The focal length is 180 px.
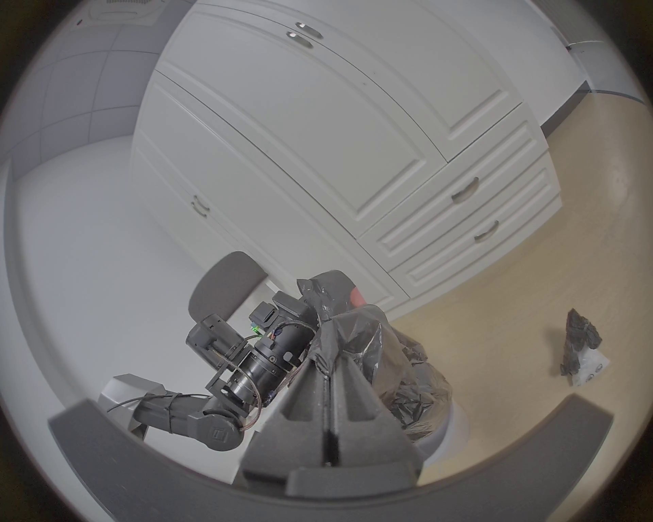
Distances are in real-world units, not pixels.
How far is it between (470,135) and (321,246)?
0.636 metres

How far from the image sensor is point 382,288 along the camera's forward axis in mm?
721

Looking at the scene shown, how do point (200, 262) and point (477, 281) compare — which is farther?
point (200, 262)

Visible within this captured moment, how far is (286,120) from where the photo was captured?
1.513 feet

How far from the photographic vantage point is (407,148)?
438 mm

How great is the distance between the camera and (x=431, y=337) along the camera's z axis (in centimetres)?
58.4

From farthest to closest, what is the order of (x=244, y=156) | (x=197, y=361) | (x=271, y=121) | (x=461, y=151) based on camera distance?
(x=197, y=361) → (x=244, y=156) → (x=271, y=121) → (x=461, y=151)

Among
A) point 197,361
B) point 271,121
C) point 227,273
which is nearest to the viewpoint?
point 271,121

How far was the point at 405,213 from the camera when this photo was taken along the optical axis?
53.9 centimetres

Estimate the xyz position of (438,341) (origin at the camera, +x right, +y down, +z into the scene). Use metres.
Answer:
(0.411, 0.292, 0.548)

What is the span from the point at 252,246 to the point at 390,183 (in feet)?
2.030

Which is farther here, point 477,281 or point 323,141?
point 477,281

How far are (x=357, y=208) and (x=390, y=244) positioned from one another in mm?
173

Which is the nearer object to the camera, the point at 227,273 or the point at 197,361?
the point at 227,273

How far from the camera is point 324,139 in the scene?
1.560 ft

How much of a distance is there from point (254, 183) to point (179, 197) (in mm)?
487

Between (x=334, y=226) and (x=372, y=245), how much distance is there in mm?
154

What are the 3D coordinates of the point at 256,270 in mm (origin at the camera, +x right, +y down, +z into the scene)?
(-299, 38, 721)

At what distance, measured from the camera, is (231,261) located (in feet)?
2.307

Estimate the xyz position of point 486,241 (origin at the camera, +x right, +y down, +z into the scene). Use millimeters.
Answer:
(586, -75, 506)

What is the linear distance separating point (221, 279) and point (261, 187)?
414 millimetres

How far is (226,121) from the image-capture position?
1.588ft

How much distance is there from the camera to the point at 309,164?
52.8 centimetres
